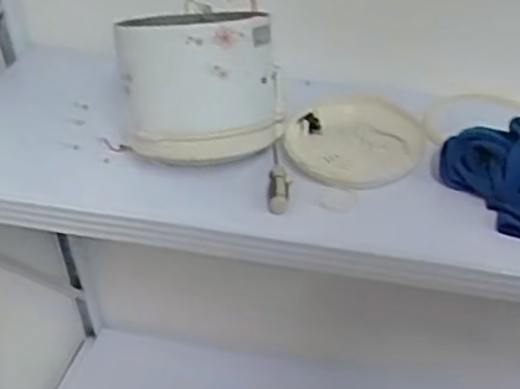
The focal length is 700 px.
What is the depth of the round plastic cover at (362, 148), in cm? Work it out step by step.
Edge pixels: (282, 142), (426, 142)
Actual span ≈ 20.9 cm
Span in the image = 426 − 282 = 144 px
Distance from the camera = focal length × actual span / span in the image = 700 × 20.9 / 144 = 101.6 cm
